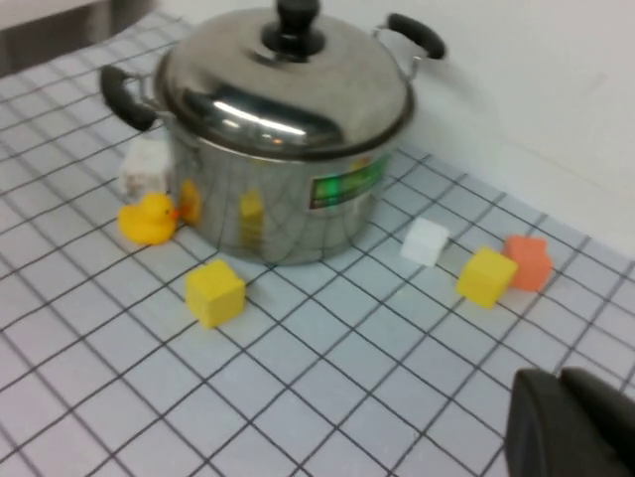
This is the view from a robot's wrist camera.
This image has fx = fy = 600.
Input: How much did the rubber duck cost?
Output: I can't tell what the duck cost from a photo.
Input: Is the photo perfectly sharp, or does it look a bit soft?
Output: It looks a bit soft and slightly blurry.
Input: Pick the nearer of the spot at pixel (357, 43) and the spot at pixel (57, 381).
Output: That's the spot at pixel (57, 381).
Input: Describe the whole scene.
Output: A large lidded metal pot with black handles sits on a surface with a grid of dark lines, next to a plain white wall. Around it are a small yellow duck, yellow and white blocks, and an orange-red object. Part of a dark object shows at the lower right edge.
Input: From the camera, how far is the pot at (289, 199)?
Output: I'd say 485 millimeters.
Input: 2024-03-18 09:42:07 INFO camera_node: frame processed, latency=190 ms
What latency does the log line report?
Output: The log line reports a latency of 190 ms.
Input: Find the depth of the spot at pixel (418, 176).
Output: It's 663 millimeters away.
